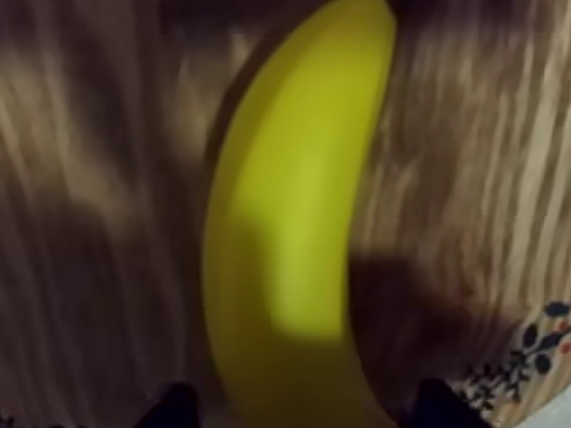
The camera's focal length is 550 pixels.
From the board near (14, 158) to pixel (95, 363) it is 8 cm.
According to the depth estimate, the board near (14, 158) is 14 cm from the camera.
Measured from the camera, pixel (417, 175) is 15 cm away.
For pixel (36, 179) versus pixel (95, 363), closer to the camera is pixel (36, 179).
